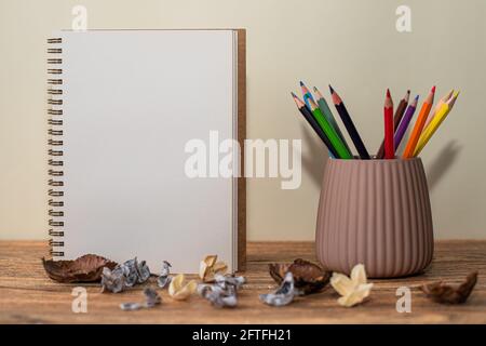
**Can you estimate how long the metal spiral coil is?
[a] 19 cm
[b] 11 cm**
a

**What's the grasp width for the pencil cup located at (375, 217)?
[a] 6 cm
[b] 11 cm
[c] 3 cm**
b

**Please tell me the depth of the colored pencil located at (349, 124) as seen from the camera.
[a] 60 cm
[b] 87 cm**
b

**Let me know the depth of the metal spiral coil.
[a] 88 cm
[b] 56 cm
[c] 138 cm
[d] 36 cm**
a

